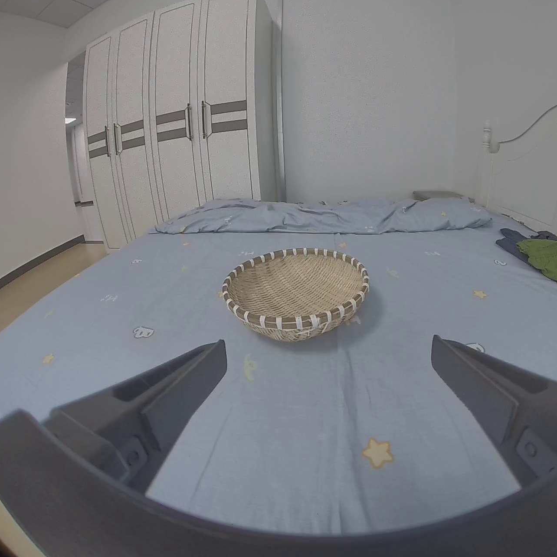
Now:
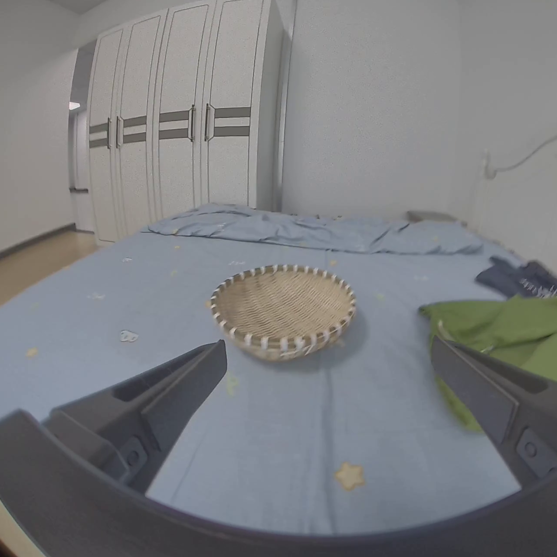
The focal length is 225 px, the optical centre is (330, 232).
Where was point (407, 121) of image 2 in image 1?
[405, 101]
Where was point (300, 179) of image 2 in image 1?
[303, 169]
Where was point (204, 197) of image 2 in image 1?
[209, 194]
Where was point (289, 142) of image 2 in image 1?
[289, 133]
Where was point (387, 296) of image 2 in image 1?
[400, 272]
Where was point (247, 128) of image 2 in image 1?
[244, 121]
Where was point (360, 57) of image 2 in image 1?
[352, 41]
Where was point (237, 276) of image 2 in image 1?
[247, 263]
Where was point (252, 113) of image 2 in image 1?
[248, 106]
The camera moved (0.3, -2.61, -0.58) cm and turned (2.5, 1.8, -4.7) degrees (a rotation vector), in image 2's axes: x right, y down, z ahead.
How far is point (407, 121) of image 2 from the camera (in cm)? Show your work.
Match in image 1: (405, 101)
Lens distortion: too large to triangulate
Depth by eye ≈ 178.5 cm
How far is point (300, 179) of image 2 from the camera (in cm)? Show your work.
Match in image 1: (303, 169)
Lens distortion: small
Without the rotation = (303, 169) rotated by (-2.5, -1.8, 4.7) degrees = (301, 177)
Parallax in y = 177 - 179 = -2 px, too small to triangulate
Depth by eye ≈ 189.7 cm
